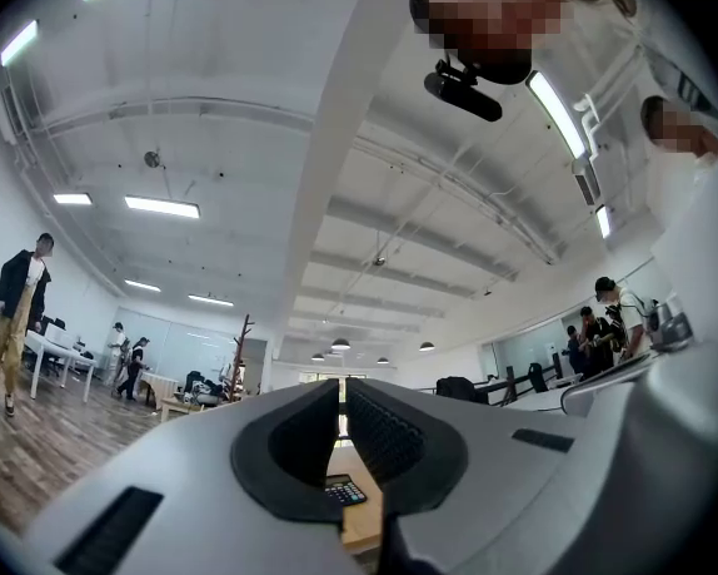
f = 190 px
Camera distance of the point at [418, 362]? Round it. Write numbers in words.
Twenty-three feet
What's the distance from my viewpoint to the point at [230, 282]? Round it. Write numbers in words.
Sixteen feet
Depth of the point at [334, 355] minus depth of the point at [488, 223]? Round it. Write numbers in words.
Twelve feet
I'm wondering how far the point at [418, 362] is from the point at [367, 236]. Round it. Write numbers in words.
Eighteen feet
Can you tell how far the point at [497, 267] is from the camera? Round it. Write numbers in words.
Fifteen feet
Quick one: depth of the point at [290, 206]? Round it. Write numbers in words.
Ten feet
What's the range from the camera to the point at [367, 236]? Round it. Write numbers in words.
Twelve feet
